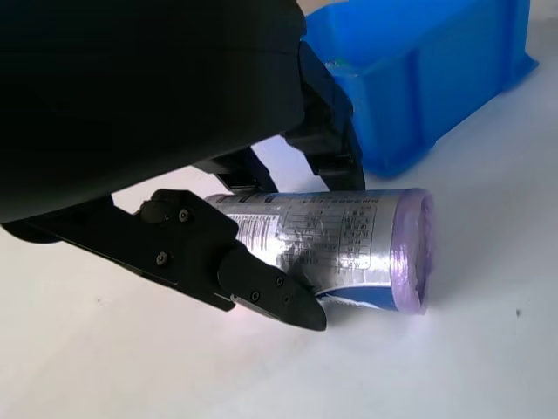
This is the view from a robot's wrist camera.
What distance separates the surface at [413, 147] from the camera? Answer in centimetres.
23.5 centimetres
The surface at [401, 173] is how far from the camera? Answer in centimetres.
23.2 centimetres
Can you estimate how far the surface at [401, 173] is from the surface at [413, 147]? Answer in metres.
0.020 metres
